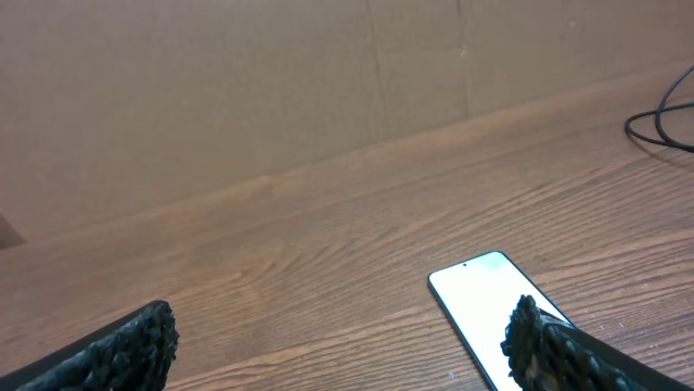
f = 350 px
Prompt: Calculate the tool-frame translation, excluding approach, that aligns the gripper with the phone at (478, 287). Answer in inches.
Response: 4.4 in to the right / 5.0 in down

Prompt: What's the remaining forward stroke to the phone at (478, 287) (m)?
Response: 0.162 m

